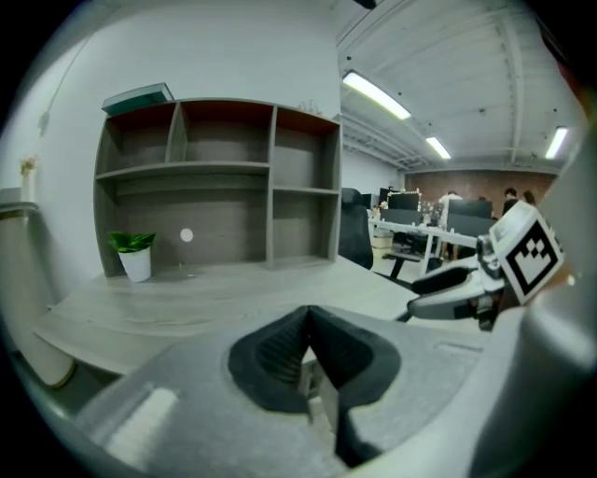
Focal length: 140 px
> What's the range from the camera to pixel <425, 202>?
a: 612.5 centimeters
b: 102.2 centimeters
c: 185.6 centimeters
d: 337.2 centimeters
c
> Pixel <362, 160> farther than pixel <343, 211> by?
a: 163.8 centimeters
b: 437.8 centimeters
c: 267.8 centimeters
c
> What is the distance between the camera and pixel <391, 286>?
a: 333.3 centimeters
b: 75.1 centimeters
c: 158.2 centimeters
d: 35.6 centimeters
d
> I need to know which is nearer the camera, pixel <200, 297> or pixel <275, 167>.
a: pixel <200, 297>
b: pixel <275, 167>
a
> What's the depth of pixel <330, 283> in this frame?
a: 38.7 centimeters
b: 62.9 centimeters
a
